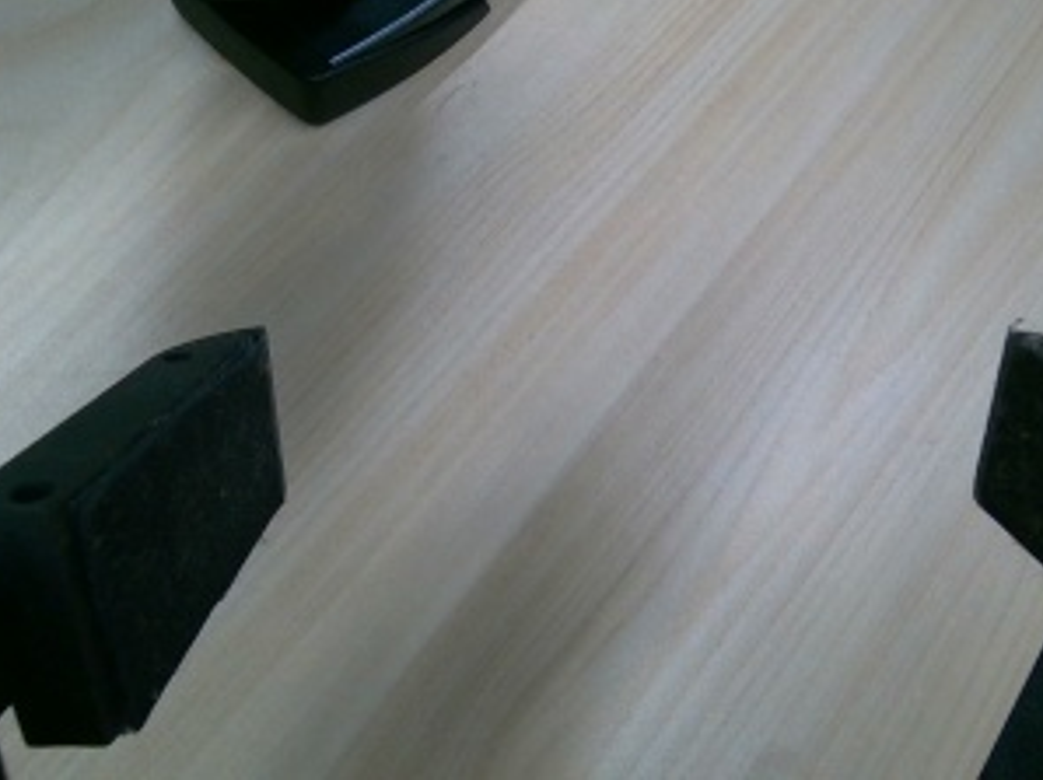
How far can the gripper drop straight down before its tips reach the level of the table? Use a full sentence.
The tool tip's height over the table is 51 mm.
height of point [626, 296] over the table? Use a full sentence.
Relative to the table, the height of point [626, 296] is 0 mm.
